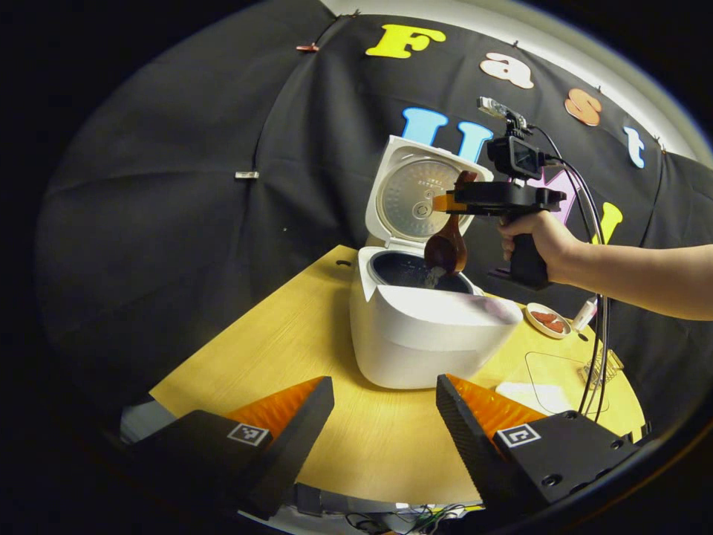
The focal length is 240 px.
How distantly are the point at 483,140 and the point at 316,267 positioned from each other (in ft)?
2.498

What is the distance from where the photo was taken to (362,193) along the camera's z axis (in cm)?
83.7

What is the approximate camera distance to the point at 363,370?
0.319m

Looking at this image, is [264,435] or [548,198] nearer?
[264,435]

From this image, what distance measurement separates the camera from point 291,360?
1.145 ft

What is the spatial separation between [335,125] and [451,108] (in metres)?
0.432

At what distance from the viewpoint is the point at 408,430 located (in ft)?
0.837

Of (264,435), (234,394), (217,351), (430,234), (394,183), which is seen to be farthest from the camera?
(430,234)

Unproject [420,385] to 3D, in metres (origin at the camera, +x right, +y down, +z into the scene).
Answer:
(0.094, 0.204, 0.311)

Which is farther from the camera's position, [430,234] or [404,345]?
[430,234]

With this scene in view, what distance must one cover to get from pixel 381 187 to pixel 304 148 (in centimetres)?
53.9

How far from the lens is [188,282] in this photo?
2.284ft

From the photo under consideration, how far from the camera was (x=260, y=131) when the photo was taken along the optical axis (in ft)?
2.296

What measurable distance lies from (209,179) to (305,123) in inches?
16.76

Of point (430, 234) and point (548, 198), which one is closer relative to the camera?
point (548, 198)

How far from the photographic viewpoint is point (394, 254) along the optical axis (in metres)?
0.498

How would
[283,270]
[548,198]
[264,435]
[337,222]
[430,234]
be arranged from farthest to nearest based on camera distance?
1. [283,270]
2. [337,222]
3. [430,234]
4. [548,198]
5. [264,435]

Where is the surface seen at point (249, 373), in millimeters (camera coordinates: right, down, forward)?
(-165, 178, 300)

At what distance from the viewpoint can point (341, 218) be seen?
0.893 meters

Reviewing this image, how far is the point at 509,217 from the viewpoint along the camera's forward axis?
0.883 feet

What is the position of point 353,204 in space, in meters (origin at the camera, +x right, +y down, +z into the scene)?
(-0.016, -0.266, 0.861)

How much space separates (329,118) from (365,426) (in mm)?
1005

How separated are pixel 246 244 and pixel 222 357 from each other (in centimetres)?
70.8
